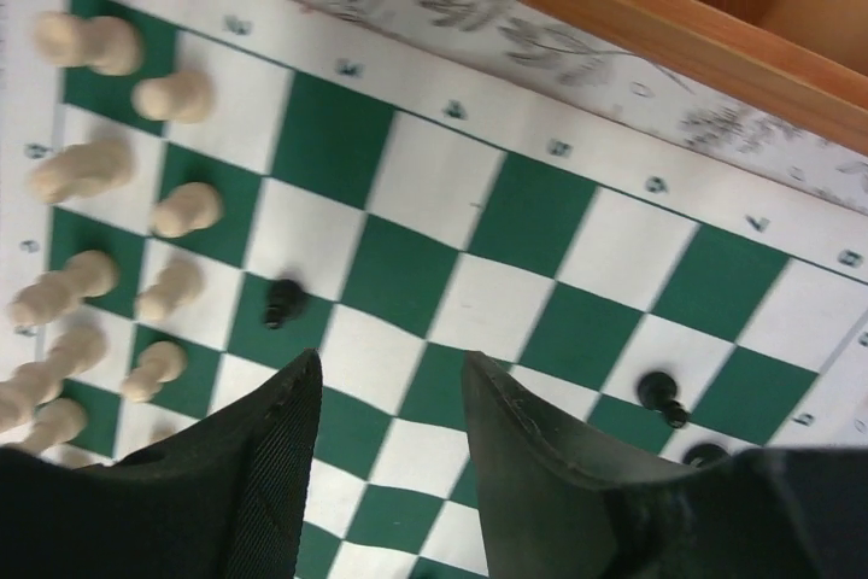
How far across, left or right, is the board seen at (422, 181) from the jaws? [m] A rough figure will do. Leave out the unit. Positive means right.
0.01
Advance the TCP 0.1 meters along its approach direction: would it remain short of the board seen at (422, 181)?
No
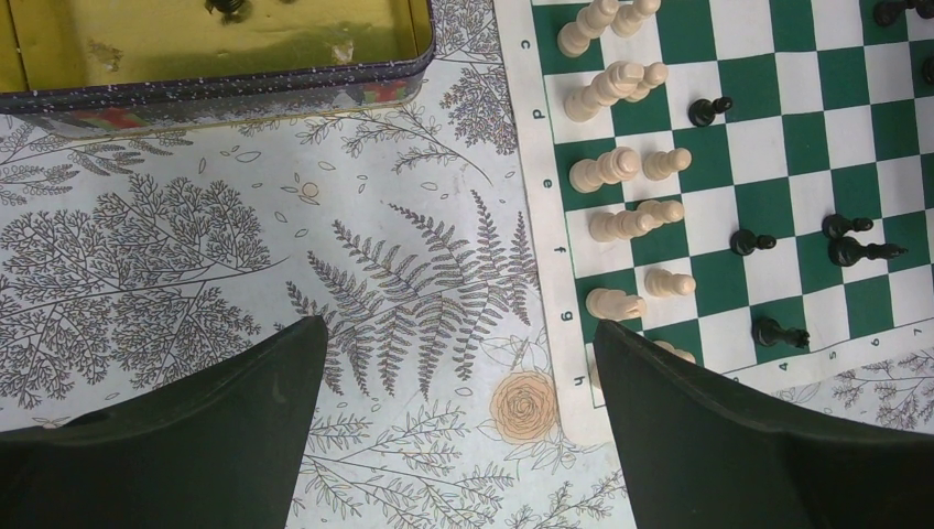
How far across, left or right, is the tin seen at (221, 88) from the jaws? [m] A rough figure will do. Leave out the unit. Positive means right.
-0.09
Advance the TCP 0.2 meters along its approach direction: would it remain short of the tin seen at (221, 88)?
No
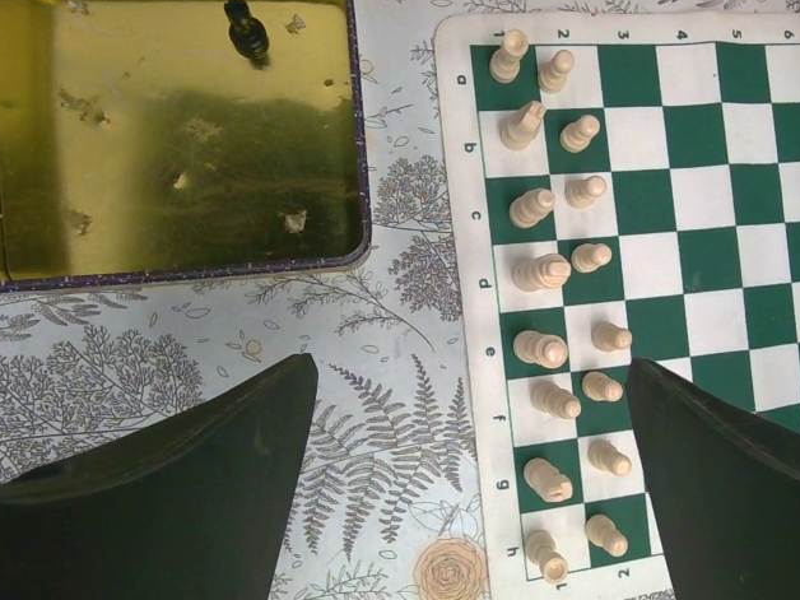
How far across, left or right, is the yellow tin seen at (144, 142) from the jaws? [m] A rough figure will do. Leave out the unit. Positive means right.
-0.16
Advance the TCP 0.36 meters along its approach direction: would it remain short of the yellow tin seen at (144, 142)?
No
